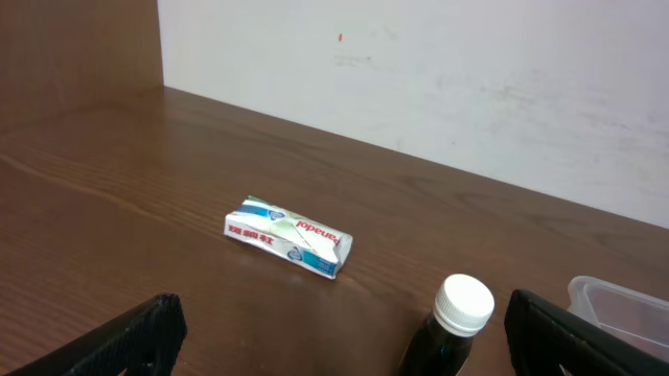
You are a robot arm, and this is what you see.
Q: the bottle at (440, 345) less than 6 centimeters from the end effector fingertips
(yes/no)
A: No.
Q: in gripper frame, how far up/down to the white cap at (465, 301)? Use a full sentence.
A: The TCP, moving up or down in gripper coordinates to center on the white cap at (465, 301), needs to go 0.063 meters down.
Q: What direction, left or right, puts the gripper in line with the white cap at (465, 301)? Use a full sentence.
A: Relative to the gripper, the white cap at (465, 301) is on the right.
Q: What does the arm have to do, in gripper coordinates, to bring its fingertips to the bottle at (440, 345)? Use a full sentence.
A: In the end effector's frame, the offset from the fingertips to the bottle at (440, 345) is 0.059 meters right, 0.091 meters down and 0.062 meters forward.
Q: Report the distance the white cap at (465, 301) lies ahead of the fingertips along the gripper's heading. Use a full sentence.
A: The axial distance from the jaws to the white cap at (465, 301) is 0.067 meters.
